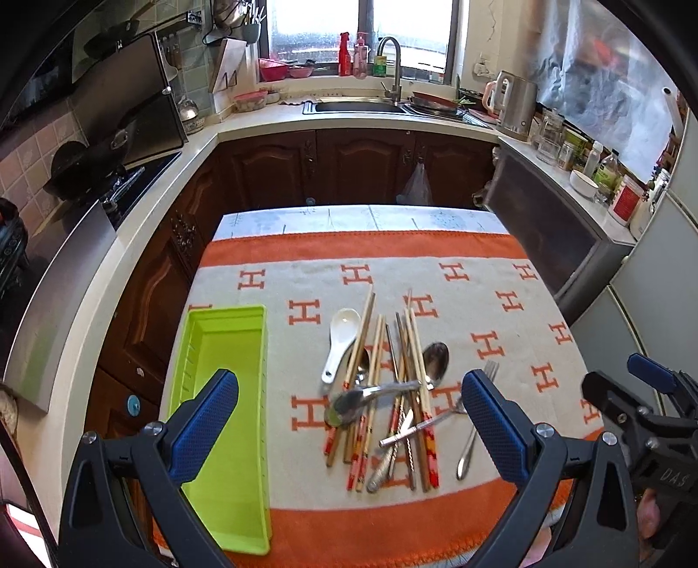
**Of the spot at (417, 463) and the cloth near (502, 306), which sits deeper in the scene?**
cloth near (502, 306)

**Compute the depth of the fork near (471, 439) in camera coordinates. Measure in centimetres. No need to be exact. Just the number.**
28

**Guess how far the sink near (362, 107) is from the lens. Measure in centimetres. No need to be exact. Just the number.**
94

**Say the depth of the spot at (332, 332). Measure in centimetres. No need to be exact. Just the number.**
37

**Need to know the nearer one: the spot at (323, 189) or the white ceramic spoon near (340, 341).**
white ceramic spoon near (340, 341)

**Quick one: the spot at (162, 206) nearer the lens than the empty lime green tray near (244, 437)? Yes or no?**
no

